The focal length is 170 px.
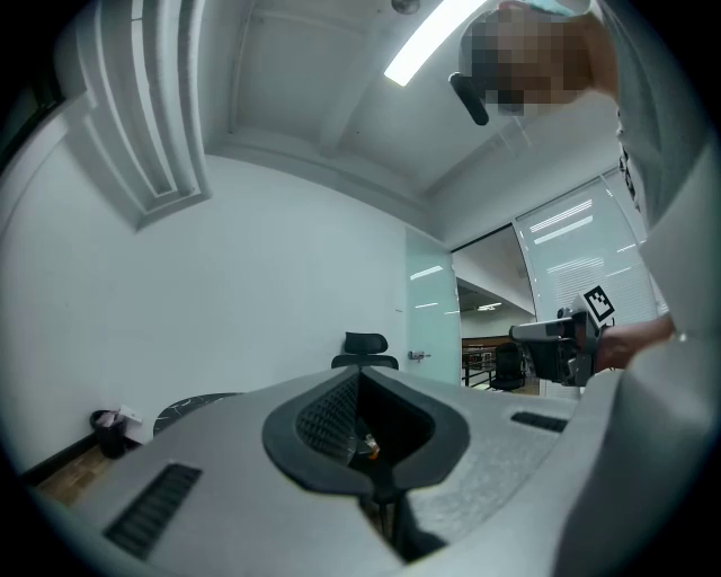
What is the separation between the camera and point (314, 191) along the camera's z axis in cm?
148.7

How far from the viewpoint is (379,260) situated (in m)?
1.639

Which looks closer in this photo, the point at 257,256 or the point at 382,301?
the point at 257,256

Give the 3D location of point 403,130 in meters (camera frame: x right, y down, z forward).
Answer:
(0.537, -1.958, 1.650)

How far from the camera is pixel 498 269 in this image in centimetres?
328.8

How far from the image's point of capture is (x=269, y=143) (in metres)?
1.488

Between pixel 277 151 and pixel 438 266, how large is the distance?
2371mm

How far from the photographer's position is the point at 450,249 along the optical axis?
224.8cm

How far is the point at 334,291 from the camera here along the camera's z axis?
1.337 meters

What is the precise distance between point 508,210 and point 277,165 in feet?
9.075

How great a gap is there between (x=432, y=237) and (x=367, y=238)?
3.382ft

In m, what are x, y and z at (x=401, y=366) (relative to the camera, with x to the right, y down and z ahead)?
(0.361, 0.720, 1.408)

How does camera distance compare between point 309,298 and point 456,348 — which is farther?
point 456,348

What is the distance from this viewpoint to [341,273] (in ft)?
4.627

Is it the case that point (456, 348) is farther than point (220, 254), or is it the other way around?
point (456, 348)

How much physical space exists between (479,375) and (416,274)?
2.405 meters

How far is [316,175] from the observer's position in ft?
5.719

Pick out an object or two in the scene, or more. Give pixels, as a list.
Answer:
- table (198, 407)
